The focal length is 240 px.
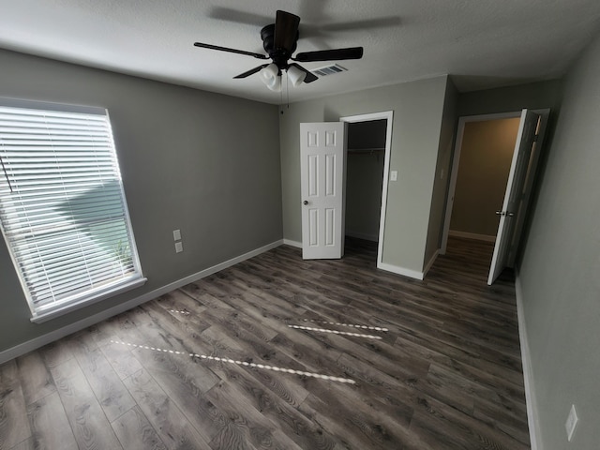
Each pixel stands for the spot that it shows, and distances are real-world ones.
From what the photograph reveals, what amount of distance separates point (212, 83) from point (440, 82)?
2547 mm

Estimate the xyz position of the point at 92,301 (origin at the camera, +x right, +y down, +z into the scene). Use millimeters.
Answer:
(-2069, 761, 2361)

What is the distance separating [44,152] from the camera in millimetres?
2008

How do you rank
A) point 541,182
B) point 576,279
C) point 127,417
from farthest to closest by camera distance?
point 541,182 → point 127,417 → point 576,279

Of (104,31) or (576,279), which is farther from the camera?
(104,31)

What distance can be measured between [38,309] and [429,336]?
3.50 meters

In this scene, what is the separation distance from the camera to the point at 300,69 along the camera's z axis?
1708 mm

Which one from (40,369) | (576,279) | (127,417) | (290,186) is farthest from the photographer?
(290,186)

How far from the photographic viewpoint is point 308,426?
1.46 meters

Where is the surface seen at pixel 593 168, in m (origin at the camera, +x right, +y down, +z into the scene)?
(1.63, -0.31, 1.31)

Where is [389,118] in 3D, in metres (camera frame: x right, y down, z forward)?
(1.12, -1.33, 2.97)

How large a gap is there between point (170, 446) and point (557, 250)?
2761mm

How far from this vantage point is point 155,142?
2643 millimetres

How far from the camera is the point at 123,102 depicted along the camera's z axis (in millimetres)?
2377

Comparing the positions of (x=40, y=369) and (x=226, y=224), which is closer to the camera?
(x=40, y=369)

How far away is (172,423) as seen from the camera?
4.86 feet

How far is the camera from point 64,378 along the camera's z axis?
5.94ft

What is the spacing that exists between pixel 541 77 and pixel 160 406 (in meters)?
4.68

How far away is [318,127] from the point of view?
3.39 metres

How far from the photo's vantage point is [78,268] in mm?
2301

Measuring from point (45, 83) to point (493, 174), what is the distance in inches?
236

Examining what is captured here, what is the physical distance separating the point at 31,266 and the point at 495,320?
14.1 feet

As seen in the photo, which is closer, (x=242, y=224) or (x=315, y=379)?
(x=315, y=379)
